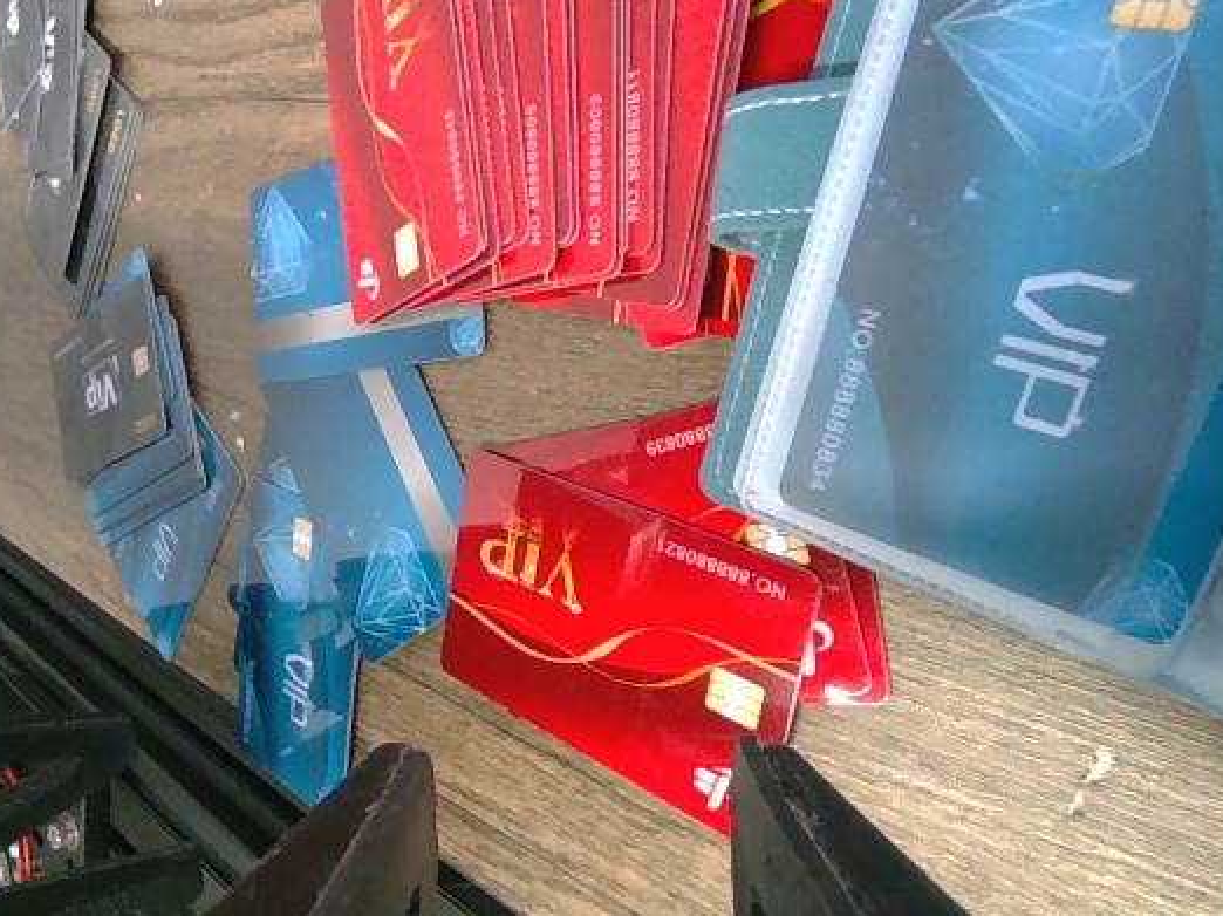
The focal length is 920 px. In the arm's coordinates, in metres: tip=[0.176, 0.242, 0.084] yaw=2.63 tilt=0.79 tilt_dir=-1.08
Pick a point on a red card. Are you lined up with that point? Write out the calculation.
Red card: pixel (622, 626)
Going straight down, the gripper lands at: (868, 664)
Error right in the image ≈ -0.049 m
Error up in the image ≈ 0.000 m
Image right, in the arm's axes = (cos(yaw), sin(yaw)) = (cos(2.63), sin(2.63)) = (-0.872, 0.490)
Image up, in the arm's axes = (-sin(yaw), cos(yaw)) = (-0.490, -0.872)
Move = error right × image right + error up × image up = -0.049 × (-0.872, 0.490) + 0.000 × (-0.490, -0.872) = (0.043, -0.024) m
New position = tip + move = (0.176, 0.242) + (0.043, -0.024) = (0.219, 0.218) m
Length of the move = √(0.043² + (-0.024)²) = 0.049 m
Lined up (within 0.02 m)? 0.049 ≥ 0.02, so no
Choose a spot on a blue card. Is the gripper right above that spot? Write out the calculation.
Blue card: pixel (308, 338)
Going straight down, the gripper lands at: (868, 664)
Error right in the image ≈ -0.151 m
Error up in the image ≈ 0.063 m
Image right, in the arm's axes = (cos(yaw), sin(yaw)) = (cos(2.63), sin(2.63)) = (-0.872, 0.490)
Image up, in the arm's axes = (-sin(yaw), cos(yaw)) = (-0.490, -0.872)
Move = error right × image right + error up × image up = -0.151 × (-0.872, 0.490) + 0.063 × (-0.490, -0.872) = (0.101, -0.129) m
New position = tip + move = (0.176, 0.242) + (0.101, -0.129) = (0.277, 0.113) m
Length of the move = √(0.101² + (-0.129)²) = 0.164 m
Lined up (within 0.02 m)? 0.164 ≥ 0.02, so no
